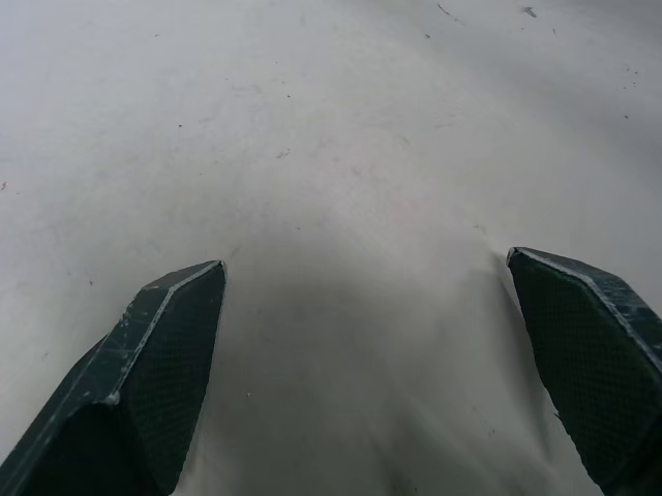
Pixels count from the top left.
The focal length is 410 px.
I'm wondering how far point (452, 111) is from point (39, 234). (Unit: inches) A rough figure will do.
Approx. 5 in.
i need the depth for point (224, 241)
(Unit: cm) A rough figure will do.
Approx. 11 cm.
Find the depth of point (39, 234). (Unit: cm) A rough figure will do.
Approx. 11 cm.
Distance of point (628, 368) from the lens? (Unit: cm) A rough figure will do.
Approx. 6 cm.
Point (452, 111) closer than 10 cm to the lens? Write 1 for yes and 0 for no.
0
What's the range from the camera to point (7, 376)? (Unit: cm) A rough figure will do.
Approx. 9 cm.
